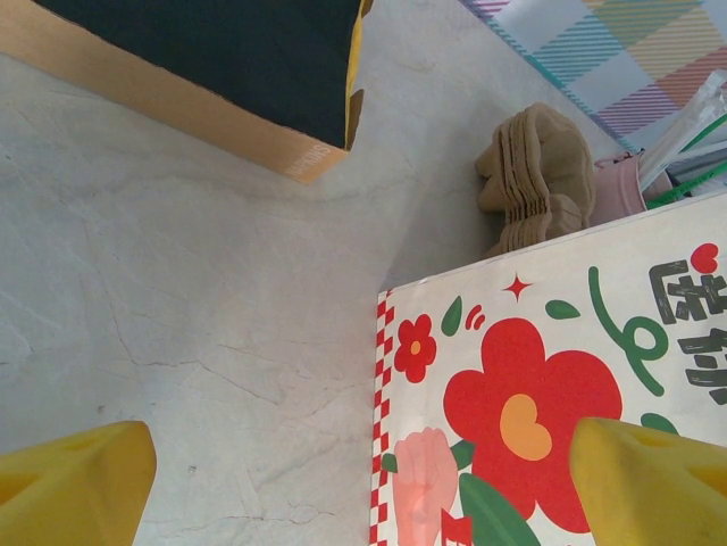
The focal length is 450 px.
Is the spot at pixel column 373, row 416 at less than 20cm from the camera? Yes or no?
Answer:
No
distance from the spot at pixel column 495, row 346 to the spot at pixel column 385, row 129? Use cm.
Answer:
Roughly 23.8cm.
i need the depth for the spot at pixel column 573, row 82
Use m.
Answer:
0.671m or so.
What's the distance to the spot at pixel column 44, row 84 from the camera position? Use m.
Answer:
About 0.249m.
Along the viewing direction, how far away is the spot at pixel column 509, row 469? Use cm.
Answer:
Around 23.0cm.
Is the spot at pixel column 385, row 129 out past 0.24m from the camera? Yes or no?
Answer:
Yes
